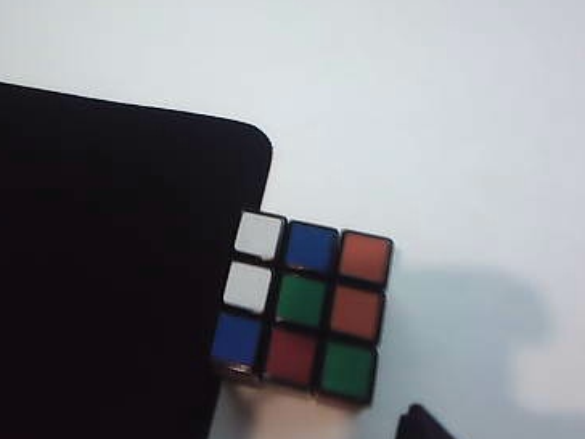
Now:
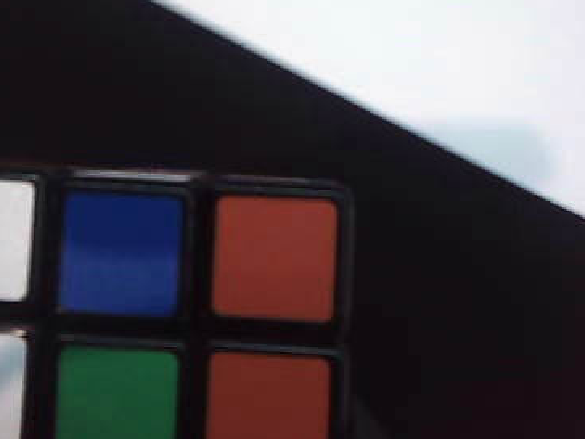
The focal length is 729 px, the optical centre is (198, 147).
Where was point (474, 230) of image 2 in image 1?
[84, 148]
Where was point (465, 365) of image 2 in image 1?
[92, 252]
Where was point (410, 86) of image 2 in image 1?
[22, 60]
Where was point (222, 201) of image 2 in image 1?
moved
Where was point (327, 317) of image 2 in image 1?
on the gripper
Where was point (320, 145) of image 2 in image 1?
out of view
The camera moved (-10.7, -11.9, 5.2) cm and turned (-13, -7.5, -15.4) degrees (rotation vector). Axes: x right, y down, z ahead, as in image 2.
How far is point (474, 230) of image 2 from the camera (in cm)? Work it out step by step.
In image 1: (84, 148)
Lens distortion: small
With the camera's turn undone = (84, 148) rotated by (13, 7.5, 15.4) degrees = (204, -36)
Disparity in x = 204 - 474 = -270 px
Pixels from centre = 204 - 198 = 6 px
Depth = (focal length * move right - pixels from centre * move ahead) / disparity = (729 * (-10.7) - 6 * 5.2) / (-270) = (-7800.3 - 31.2) / (-270) = -7831.5 / (-270) = 29.0 cm
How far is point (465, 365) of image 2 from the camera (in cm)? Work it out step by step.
In image 1: (92, 252)
Lens distortion: small
With the camera's turn undone = (92, 252) rotated by (13, 7.5, 15.4) degrees = (186, 68)
Disparity in y = 68 - 365 = -297 px
Pixels from centre = 68 - 147 = -79 px
Depth = (focal length * move down - pixels from centre * move ahead) / disparity = (729 * (-11.9) - (-79) * 5.2) / (-297) = (-8675.1 - (-410.8)) / (-297) = -8264.3 / (-297) = 27.8 cm
